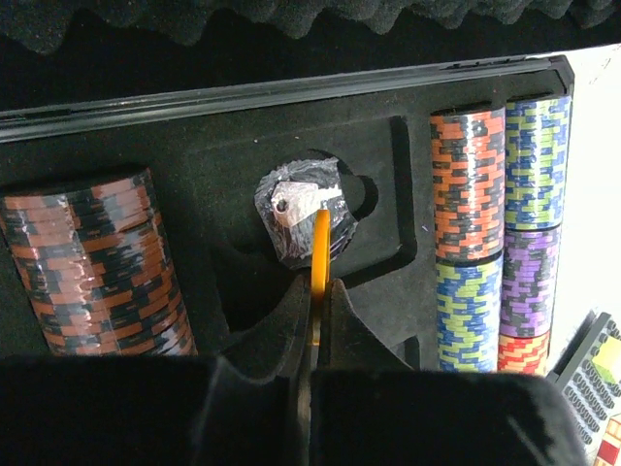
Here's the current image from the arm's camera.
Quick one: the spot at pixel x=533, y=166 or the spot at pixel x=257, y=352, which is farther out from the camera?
Of the spot at pixel x=257, y=352 and the spot at pixel x=533, y=166, the more distant from the viewpoint is the spot at pixel x=533, y=166.
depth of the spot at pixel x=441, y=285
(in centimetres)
The spot at pixel x=441, y=285 lies at roughly 20.2 centimetres from the camera.
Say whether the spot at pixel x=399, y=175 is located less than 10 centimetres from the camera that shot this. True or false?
false
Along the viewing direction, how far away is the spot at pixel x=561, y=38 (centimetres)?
The spot at pixel x=561, y=38 lies at roughly 19.2 centimetres from the camera.
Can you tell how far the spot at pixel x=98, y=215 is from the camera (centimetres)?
Looking through the camera, the spot at pixel x=98, y=215 is about 11.1 centimetres away.
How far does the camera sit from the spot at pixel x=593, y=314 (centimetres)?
The camera is separated from the spot at pixel x=593, y=314 by 41.9 centimetres.
